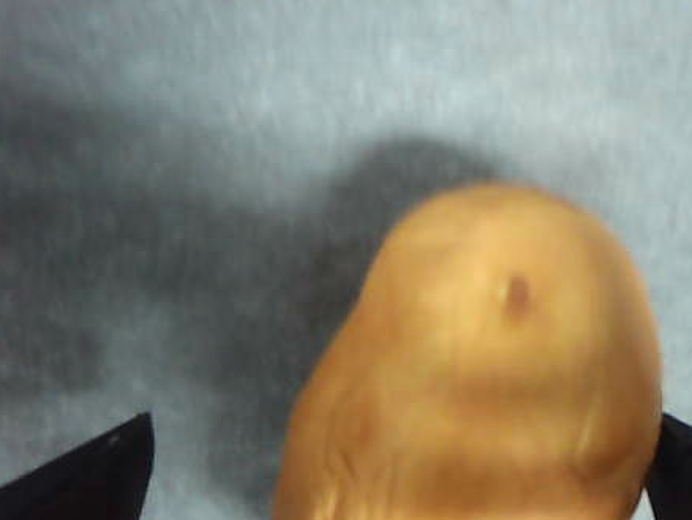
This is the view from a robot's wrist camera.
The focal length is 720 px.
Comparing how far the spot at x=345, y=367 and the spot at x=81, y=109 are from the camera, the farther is the spot at x=81, y=109.
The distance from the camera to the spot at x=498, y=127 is six inches.
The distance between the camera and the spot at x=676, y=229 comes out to six inches.
